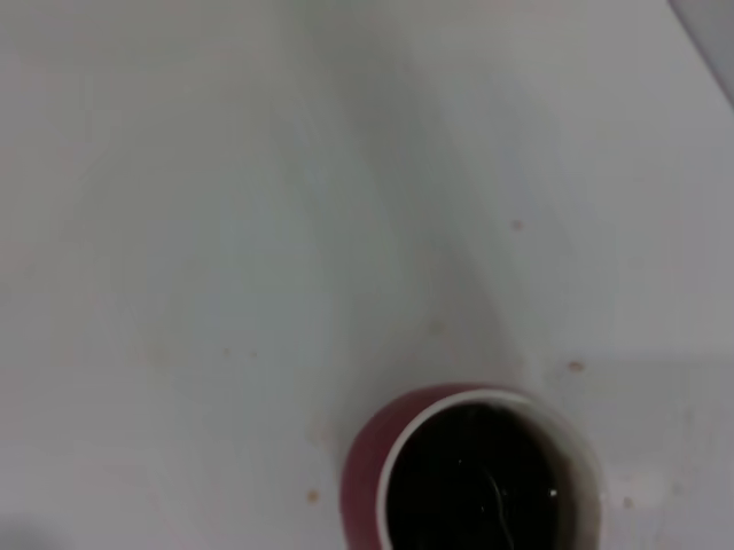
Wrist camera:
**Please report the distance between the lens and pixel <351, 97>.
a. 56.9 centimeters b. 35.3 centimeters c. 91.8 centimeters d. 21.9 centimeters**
b. 35.3 centimeters

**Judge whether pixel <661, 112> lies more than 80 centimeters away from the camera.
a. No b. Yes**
a. No

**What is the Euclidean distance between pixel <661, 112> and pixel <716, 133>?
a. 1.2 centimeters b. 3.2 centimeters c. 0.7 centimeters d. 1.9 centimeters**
b. 3.2 centimeters

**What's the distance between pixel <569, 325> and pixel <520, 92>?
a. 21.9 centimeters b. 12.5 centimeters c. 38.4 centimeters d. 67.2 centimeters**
b. 12.5 centimeters

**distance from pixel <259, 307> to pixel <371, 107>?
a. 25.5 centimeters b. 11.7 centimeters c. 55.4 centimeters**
b. 11.7 centimeters

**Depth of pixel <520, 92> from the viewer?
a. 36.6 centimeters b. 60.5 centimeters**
a. 36.6 centimeters

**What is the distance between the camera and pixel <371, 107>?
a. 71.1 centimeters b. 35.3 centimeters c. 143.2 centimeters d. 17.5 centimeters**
b. 35.3 centimeters

